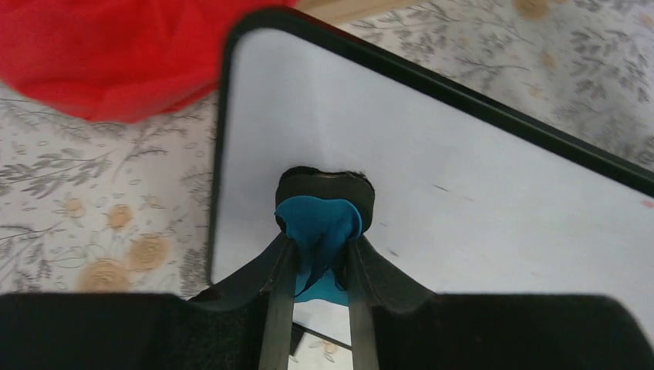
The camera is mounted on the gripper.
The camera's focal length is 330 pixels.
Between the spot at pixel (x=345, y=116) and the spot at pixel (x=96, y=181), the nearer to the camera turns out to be the spot at pixel (x=345, y=116).
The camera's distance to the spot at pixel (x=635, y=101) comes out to 344mm.
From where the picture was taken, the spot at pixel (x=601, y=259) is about 137mm away.
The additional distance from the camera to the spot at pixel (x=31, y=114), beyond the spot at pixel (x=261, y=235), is 94mm.
